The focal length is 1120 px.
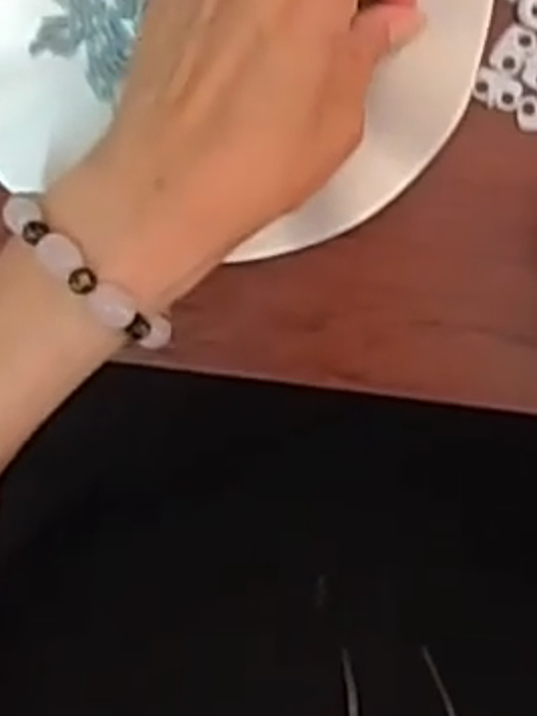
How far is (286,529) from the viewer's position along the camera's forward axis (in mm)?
528

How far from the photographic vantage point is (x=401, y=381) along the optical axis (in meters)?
0.42

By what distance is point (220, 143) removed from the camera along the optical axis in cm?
32.4

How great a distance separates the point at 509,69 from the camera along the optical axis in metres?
0.39

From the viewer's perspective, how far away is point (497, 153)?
39.8 centimetres

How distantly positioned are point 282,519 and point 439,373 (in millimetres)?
136

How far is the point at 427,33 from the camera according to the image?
374mm

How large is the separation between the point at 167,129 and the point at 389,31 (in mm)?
93

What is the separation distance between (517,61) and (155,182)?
0.15 metres

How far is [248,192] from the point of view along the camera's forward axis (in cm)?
33.0

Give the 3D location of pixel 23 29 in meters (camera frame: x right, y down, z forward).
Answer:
(-0.086, -0.114, 0.385)

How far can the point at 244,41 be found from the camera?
31.6 cm

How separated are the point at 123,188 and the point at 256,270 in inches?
3.56

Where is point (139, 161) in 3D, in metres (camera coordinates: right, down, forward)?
(-0.038, -0.058, 0.328)

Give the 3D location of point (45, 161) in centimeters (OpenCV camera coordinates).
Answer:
(-7.6, -6.7, 38.5)

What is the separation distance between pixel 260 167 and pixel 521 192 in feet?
0.39

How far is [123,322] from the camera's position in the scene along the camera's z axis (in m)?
0.33

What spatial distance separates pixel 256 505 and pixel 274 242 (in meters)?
0.18
